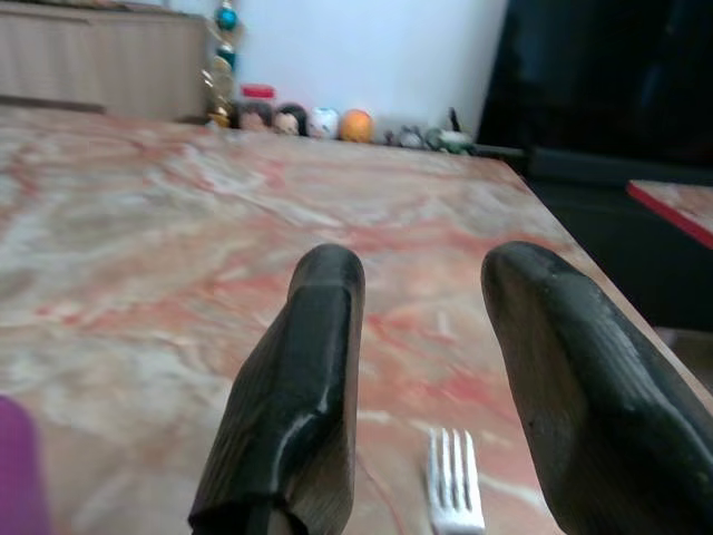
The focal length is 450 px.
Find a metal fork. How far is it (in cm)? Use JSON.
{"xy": [453, 488], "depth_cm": 20.1}
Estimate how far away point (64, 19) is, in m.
0.799
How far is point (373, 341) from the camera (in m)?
0.294
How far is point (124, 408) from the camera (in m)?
0.226
